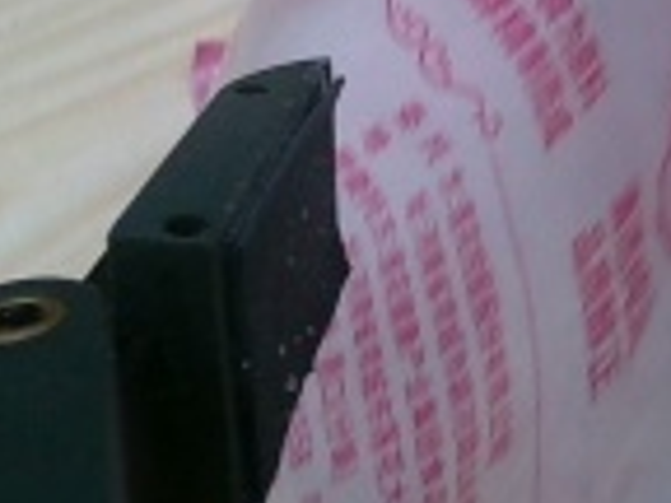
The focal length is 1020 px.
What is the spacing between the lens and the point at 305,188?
0.301ft

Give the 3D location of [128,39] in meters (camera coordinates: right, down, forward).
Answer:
(-0.046, -0.049, 0.239)

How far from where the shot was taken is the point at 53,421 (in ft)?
0.224

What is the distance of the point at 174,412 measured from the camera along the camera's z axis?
8.3cm

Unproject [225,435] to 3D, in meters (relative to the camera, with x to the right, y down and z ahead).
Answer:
(-0.008, 0.014, 0.084)

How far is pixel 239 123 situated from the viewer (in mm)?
92

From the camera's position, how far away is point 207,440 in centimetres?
8.4

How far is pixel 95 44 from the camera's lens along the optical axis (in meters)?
0.239

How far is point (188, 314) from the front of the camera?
0.080 m

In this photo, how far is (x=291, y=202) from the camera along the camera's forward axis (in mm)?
88

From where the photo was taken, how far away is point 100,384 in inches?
2.79

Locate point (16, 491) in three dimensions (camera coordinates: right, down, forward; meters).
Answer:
(-0.018, 0.013, 0.063)
